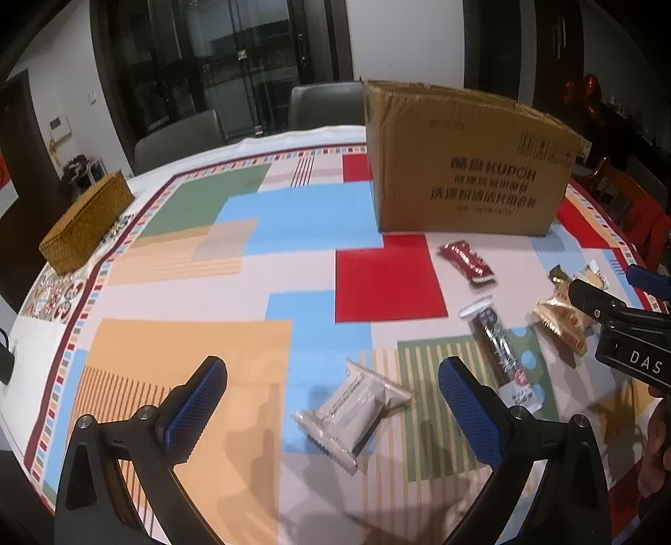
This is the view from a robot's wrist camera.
From this vantage point, how far off is point (x=341, y=499)? Roughly is fine. Reply in plain English.
Somewhere near 0.12 metres.
Give the depth of point (x=412, y=478) relative to the camera. Roughly is fine. Reply in plain English.
It's roughly 0.12 metres from the lens.
What's the z-distance of point (x=171, y=250) from the camera? Roughly is fine. Reply in plain English.
It's about 0.30 metres away.
Between point (x=376, y=410) and point (x=174, y=92), how far is it? Roughly is fine. Reply in plain English.
Around 1.88 metres.
Out of point (x=376, y=410) and point (x=174, y=92), which one is the farther away? Reply in plain English.
Point (x=174, y=92) is further away.
Answer this for the image: point (x=548, y=268) closer to the camera than point (x=494, y=416)? Yes or no?
no
how far is point (x=494, y=416) from point (x=171, y=250) in real life
Roughly is fine. Reply in plain English.
Just about 0.38 metres.
